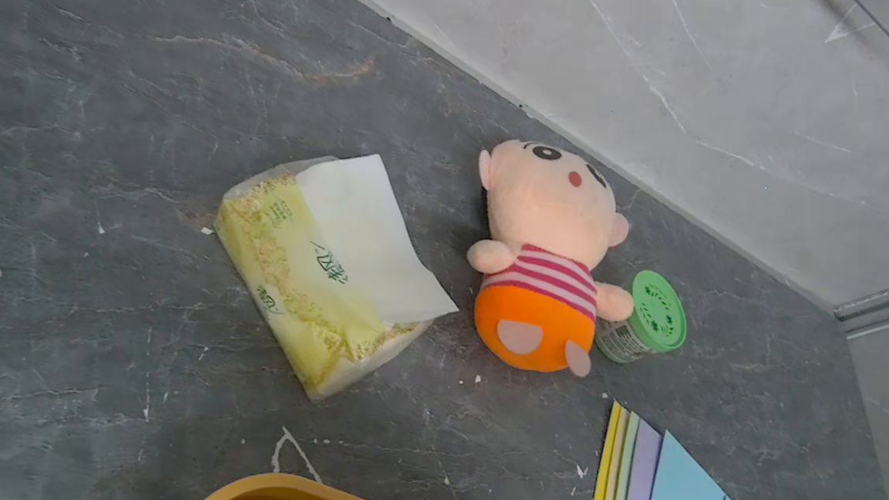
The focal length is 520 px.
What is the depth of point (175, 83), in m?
0.360
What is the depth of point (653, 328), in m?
0.445
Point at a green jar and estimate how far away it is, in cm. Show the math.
Position in the image: (654, 331)
Edge pixels: (619, 363), (674, 290)
Size in pixels = sqrt((674 - 619)^2 + (363 - 290)^2) = 91 px
Actual size: about 7.9 cm
Distance = focal length * actual size / size in pixels = 520 * 7.9 / 91 = 45.1 cm
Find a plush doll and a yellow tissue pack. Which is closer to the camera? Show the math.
Plush doll: at (550, 200), depth: about 38.4 cm
Yellow tissue pack: at (311, 227), depth: about 31.8 cm
Depths: 31.8 < 38.4
Closer: yellow tissue pack
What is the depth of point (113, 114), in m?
0.331
